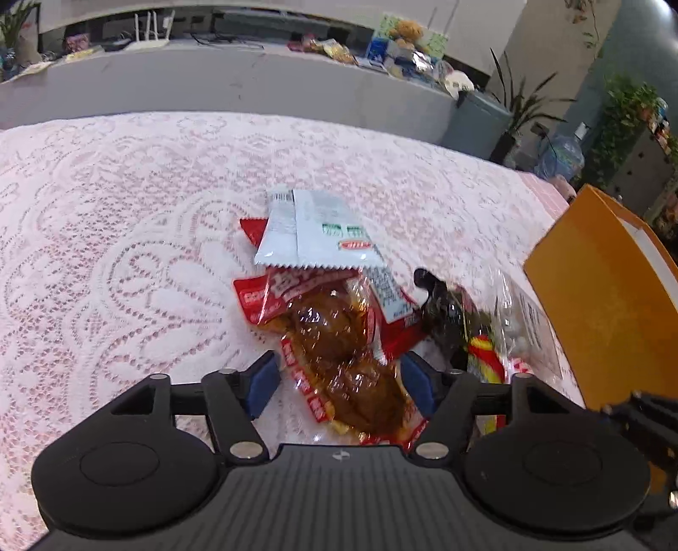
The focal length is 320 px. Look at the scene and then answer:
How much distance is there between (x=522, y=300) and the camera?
0.191m

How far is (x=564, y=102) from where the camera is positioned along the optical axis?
144.0 cm

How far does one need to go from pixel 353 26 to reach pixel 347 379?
5.357 ft

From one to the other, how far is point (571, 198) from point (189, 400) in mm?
1719

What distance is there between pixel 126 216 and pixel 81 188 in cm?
7.4

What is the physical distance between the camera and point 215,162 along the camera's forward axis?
26.5 cm

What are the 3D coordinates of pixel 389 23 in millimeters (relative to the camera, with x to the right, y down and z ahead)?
(232, -1228, 1096)

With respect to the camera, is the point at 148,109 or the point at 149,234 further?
the point at 148,109

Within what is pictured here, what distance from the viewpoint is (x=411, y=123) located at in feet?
4.349

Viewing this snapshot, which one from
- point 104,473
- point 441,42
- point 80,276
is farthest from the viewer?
point 441,42

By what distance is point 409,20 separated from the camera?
108.8 cm

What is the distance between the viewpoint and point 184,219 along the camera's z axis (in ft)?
0.695

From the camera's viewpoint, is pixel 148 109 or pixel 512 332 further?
pixel 148 109

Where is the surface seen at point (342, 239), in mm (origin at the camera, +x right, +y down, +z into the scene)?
(1, -26, 175)

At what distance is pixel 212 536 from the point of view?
37 millimetres

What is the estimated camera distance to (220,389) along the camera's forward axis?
8.6 centimetres

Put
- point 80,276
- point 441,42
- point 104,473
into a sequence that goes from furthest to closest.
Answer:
point 441,42, point 80,276, point 104,473

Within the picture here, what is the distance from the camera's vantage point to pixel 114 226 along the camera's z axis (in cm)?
18.9

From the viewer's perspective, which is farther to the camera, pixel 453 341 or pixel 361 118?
pixel 361 118

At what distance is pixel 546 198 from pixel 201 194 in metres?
0.537

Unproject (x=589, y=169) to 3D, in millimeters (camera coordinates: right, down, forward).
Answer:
(1923, -895, 1753)

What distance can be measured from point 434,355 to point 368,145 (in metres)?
0.277

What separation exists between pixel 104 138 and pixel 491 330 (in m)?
0.409
